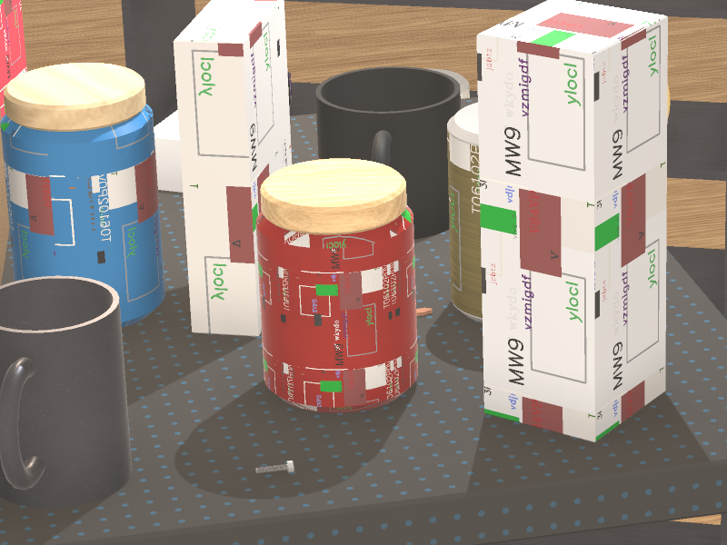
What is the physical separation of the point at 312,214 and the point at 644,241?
0.166 metres

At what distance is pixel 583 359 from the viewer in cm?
138.3

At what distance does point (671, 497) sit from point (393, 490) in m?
0.138

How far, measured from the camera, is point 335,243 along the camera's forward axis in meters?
1.400

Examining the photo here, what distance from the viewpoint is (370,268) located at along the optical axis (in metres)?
1.407

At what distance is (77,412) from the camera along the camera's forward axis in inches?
52.61

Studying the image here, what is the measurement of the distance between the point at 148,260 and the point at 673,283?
0.972ft

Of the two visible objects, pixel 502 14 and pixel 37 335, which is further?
pixel 502 14

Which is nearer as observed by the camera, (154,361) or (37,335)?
(37,335)

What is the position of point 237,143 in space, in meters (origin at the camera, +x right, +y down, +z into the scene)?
(-0.067, -0.069, 1.491)

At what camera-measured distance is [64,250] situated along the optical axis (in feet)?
4.994

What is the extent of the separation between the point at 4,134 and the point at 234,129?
0.426 feet

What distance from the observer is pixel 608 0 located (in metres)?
2.497

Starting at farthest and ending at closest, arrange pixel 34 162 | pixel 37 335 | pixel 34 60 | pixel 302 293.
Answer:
pixel 34 60, pixel 34 162, pixel 302 293, pixel 37 335

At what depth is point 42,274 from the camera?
1533 millimetres

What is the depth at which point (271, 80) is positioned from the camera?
153.0 cm

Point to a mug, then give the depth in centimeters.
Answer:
(62, 392), 133.0 centimeters

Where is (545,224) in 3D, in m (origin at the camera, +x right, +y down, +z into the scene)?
(0.089, -0.023, 1.369)
